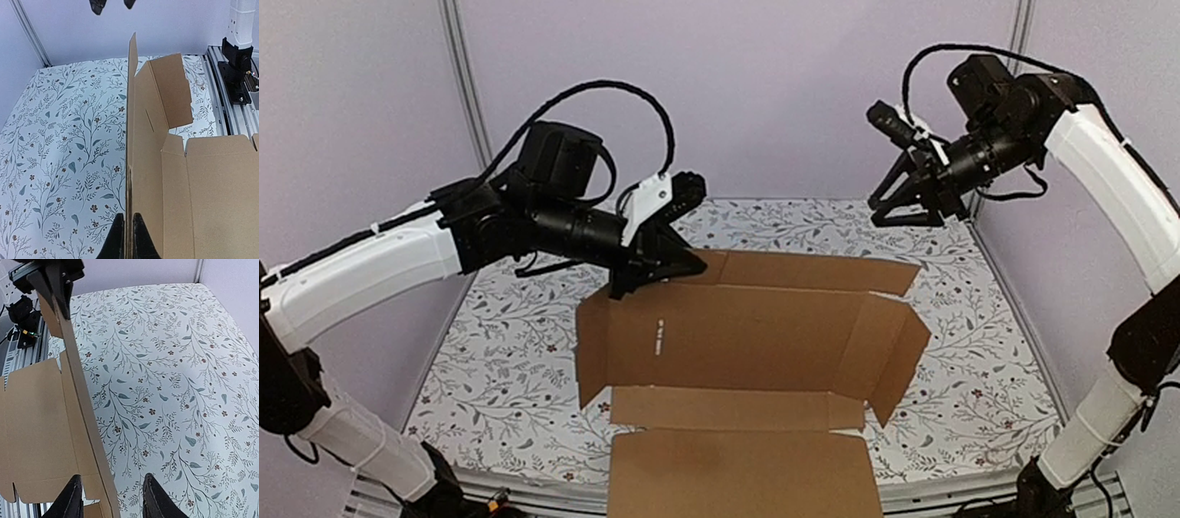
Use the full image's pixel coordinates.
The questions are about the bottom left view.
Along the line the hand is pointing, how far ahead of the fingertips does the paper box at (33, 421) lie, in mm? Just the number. 307
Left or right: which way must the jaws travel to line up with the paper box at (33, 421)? left
